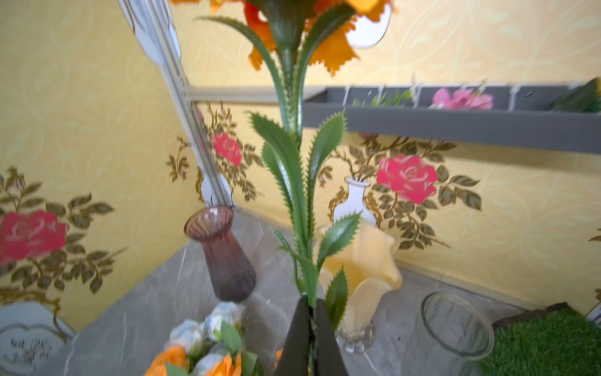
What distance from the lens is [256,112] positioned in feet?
1.877

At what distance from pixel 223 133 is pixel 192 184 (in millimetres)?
222

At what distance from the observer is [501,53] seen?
31.0cm

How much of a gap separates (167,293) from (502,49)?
2.682 feet

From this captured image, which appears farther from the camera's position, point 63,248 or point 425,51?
point 63,248

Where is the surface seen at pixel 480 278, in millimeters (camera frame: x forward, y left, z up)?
(494, -407, -195)

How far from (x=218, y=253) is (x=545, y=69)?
614 millimetres

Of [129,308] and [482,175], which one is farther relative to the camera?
[129,308]

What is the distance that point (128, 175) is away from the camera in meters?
0.577

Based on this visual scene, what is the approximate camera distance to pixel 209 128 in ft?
2.287

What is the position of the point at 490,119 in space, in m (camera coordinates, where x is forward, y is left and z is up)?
(0.225, -0.195, 0.070)

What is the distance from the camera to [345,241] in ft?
0.299

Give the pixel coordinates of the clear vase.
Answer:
[456,321]

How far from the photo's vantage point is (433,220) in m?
0.485

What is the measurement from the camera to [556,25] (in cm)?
27.5

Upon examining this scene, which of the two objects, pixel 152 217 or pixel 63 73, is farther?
pixel 152 217

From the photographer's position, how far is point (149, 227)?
651 mm
